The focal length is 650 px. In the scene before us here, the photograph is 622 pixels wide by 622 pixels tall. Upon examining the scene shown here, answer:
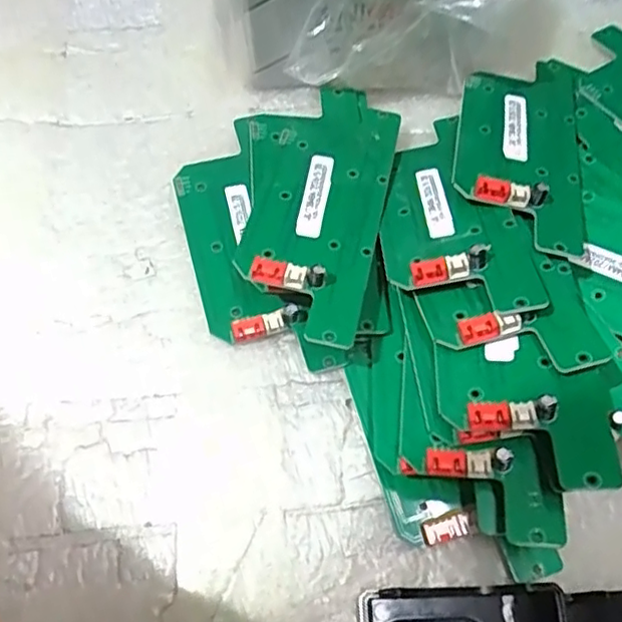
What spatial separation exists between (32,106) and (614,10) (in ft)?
1.070

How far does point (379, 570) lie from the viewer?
241 mm

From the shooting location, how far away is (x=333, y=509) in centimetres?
25.2

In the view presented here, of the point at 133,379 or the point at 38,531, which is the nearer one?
the point at 38,531

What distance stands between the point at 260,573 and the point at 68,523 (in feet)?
0.246

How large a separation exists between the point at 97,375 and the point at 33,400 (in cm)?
2.7

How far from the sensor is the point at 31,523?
0.243 metres

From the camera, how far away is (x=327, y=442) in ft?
0.861

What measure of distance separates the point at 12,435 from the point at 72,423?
23 mm

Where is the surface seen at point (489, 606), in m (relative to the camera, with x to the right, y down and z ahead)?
(0.064, 0.106, 0.231)

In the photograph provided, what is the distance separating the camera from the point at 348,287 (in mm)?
259

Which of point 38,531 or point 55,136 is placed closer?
point 38,531

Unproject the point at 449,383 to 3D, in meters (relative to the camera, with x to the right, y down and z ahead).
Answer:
(0.050, 0.026, 0.234)

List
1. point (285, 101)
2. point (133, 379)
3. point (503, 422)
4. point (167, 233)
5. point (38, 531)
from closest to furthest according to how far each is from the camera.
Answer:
point (503, 422)
point (38, 531)
point (133, 379)
point (167, 233)
point (285, 101)

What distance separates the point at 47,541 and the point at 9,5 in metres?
0.294

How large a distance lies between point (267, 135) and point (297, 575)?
7.65 inches

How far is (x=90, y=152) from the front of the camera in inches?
12.56

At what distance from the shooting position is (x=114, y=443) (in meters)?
0.260

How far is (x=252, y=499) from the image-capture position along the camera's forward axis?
251 millimetres

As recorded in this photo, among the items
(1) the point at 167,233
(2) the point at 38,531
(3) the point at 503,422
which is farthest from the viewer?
(1) the point at 167,233

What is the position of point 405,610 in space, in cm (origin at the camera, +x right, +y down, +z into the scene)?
(3.4, 10.7, 23.1)

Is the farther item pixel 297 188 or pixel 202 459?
pixel 297 188

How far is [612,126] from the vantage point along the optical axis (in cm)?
32.4
